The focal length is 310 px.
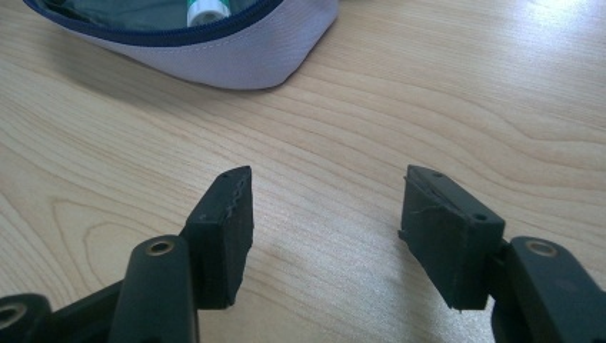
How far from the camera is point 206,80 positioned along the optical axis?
163 mm

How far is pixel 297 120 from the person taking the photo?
0.152 m

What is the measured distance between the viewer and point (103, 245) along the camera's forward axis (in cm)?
12.7

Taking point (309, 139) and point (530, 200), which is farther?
point (309, 139)

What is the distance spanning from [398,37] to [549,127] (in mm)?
91

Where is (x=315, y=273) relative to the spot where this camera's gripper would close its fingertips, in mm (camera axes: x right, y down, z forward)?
(-4, 30, -2)

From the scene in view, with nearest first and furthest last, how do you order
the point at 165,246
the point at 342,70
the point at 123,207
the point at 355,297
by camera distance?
1. the point at 165,246
2. the point at 355,297
3. the point at 123,207
4. the point at 342,70

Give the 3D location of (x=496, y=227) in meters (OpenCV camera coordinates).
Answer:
(0.042, 0.012, 0.066)

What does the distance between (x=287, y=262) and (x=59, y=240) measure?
0.099 meters

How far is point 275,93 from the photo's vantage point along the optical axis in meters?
0.165

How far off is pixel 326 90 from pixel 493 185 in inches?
3.46

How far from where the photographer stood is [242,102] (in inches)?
6.47

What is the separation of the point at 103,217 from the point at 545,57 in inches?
8.81

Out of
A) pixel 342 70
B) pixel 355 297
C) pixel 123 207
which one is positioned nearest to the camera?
pixel 355 297

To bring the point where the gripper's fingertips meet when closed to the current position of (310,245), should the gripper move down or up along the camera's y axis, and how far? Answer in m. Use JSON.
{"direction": "down", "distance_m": 0.021}

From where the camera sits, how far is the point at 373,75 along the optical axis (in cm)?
16.4

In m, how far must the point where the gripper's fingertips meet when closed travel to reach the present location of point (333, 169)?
0.022

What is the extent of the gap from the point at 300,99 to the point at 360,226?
75 millimetres

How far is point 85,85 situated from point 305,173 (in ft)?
0.519

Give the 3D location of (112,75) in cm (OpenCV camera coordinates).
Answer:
(-12.0, -6.1, 19.5)

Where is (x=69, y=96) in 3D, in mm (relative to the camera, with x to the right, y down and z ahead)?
(-142, -45, 187)

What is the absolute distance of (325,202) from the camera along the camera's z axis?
0.409 feet

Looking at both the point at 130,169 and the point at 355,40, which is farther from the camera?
the point at 355,40

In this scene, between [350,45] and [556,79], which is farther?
[350,45]

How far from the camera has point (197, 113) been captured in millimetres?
163

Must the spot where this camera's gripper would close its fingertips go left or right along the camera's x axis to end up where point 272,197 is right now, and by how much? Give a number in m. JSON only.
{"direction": "left", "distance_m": 0.021}

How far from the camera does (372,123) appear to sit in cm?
14.5
